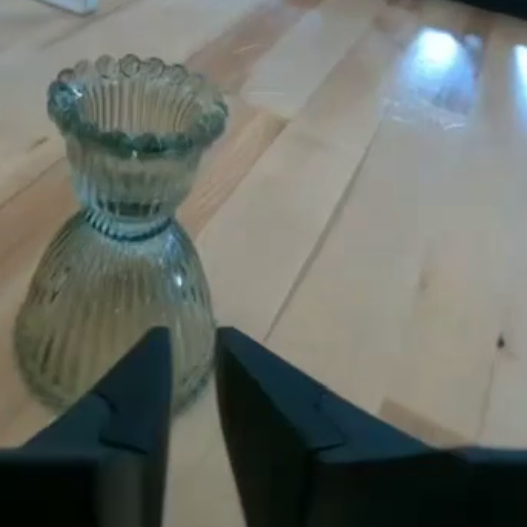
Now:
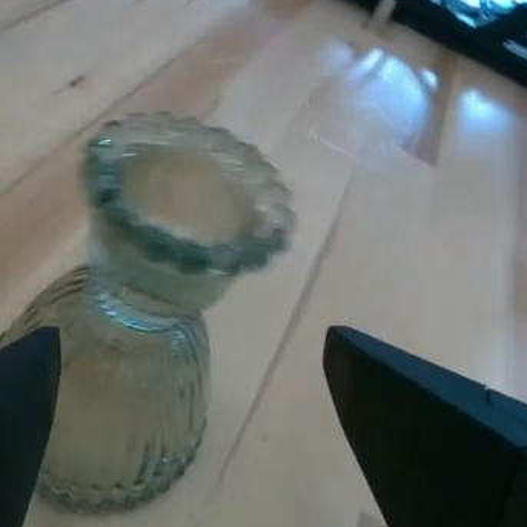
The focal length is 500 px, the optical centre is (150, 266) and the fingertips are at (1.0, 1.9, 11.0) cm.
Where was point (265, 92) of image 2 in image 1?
[289, 69]
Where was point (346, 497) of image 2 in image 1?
[369, 386]
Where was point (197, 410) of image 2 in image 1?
[204, 313]
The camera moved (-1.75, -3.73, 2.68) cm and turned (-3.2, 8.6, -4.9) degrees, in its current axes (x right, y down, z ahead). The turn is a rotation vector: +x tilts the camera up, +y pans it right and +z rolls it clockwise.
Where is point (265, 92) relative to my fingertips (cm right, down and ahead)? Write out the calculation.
In image 1: (289, 69)
Lens distortion: small
With the camera's turn undone = (289, 69) rotated by (3.2, -8.6, 4.9) degrees = (230, 52)
Disparity in y = 52 - 92 = -40 px
Pixels from centre = 52 - 266 = -214 px
Depth = (focal length × move down - pixels from centre × move ahead) / disparity = (500 × (-3.73) - (-214) × 2.68) / (-40) = (-1865 - (-573.52)) / (-40) = -1291.48 / (-40) = 32.3 cm
Right of the camera = (x - centre x) × depth / focal length = (265 - 150) × 32.3 / 500 = 7.4 cm
Down from the camera = (y - centre y) × depth / focal length = (92 - 266) × 32.3 / 500 = -11.2 cm
Offset = (right, down, depth) - fingertips = (7.4, -11.2, 32.3) - (1.0, 1.9, 11.0) = (6.4, -13.1, 21.3) cm
Between the fingers? no
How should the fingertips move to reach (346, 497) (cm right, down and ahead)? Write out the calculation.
In image 1: (369, 386)
Lens distortion: small
With the camera's turn undone = (369, 386) rotated by (3.2, -8.6, 4.9) degrees = (274, 366)
Disparity in y = 366 - 497 = -131 px
Pixels from centre = 366 - 266 = 100 px
Depth = (focal length × move down - pixels from centre × move ahead) / disparity = (500 × (-3.73) - 100 × 2.68) / (-131) = (-1865 - 268) / (-131) = -2133 / (-131) = 16.3 cm
Right of the camera = (x - centre x) × depth / focal length = (346 - 150) × 16.3 / 500 = 6.4 cm
Down from the camera = (y - centre y) × depth / focal length = (497 - 266) × 16.3 / 500 = 7.5 cm
Offset = (right, down, depth) - fingertips = (6.4, 7.5, 16.3) - (1.0, 1.9, 11.0) = (5.4, 5.6, 5.3) cm
Between the fingers? no
